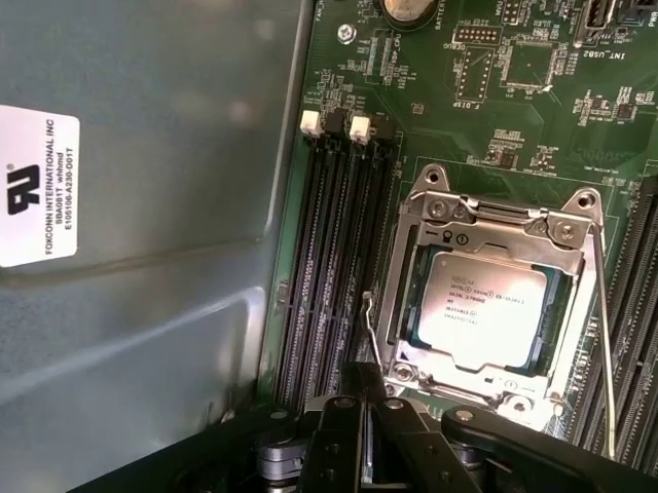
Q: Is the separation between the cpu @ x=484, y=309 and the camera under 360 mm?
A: yes
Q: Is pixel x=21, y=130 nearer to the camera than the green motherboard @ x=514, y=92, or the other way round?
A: pixel x=21, y=130
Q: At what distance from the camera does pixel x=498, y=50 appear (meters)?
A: 0.151 m
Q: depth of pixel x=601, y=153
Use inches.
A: 5.7 in
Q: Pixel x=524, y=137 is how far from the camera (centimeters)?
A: 15.1 cm
